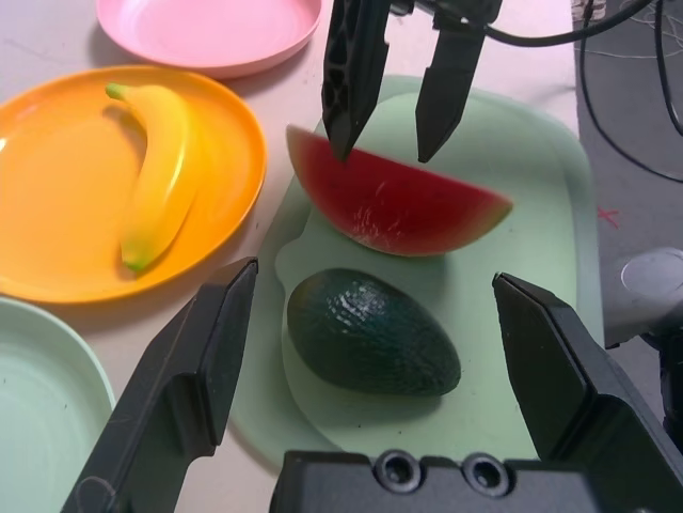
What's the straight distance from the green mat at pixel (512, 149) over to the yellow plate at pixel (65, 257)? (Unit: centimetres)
Approx. 33.3 centimeters.
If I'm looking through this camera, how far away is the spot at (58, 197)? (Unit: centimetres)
Approx. 28.7 centimeters.
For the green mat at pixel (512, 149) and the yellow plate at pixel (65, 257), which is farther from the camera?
The green mat.
